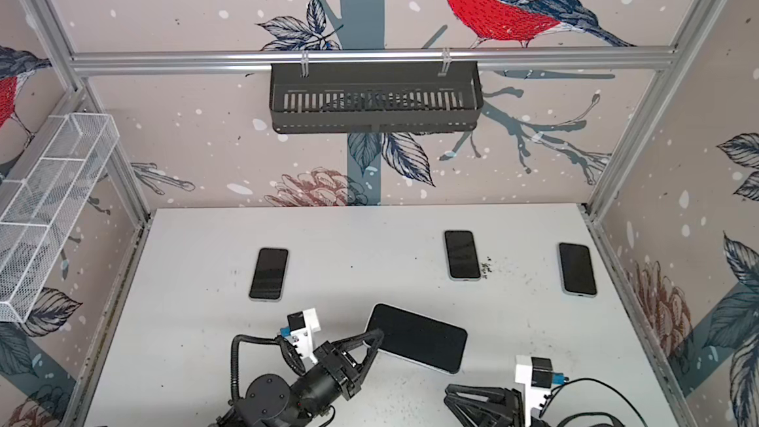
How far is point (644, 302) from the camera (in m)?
1.088
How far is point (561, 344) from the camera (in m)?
0.996
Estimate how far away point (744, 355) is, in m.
0.801
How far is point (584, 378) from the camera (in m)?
0.581
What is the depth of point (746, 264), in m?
0.791
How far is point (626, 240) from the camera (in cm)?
115.5
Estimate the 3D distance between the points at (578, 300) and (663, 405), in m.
0.258
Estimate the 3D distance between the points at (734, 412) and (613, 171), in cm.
59.4
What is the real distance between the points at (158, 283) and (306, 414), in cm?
60.6
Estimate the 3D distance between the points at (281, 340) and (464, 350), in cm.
27.4
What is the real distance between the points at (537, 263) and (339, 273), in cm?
47.4
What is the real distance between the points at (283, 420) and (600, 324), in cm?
77.2
